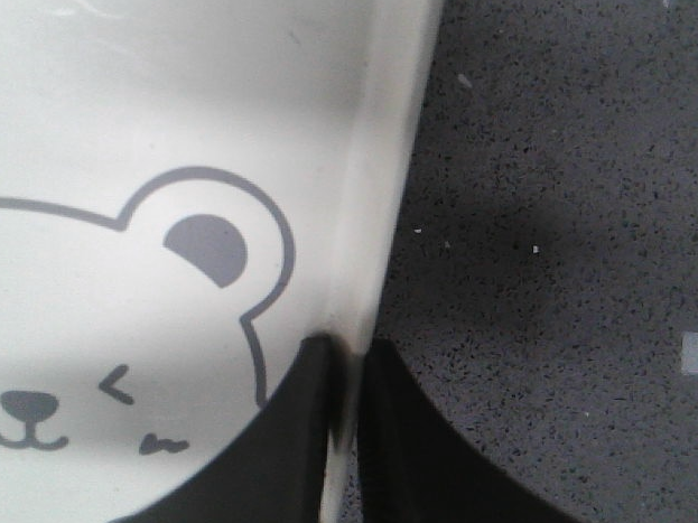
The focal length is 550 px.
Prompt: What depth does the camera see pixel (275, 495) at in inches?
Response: 2.5 in

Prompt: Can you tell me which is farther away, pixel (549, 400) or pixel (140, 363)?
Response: Pixel (549, 400)

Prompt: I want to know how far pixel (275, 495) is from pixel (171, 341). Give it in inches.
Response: 2.7 in

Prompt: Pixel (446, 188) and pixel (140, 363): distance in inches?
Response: 5.8 in

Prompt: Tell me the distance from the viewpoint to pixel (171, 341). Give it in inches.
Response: 5.0 in

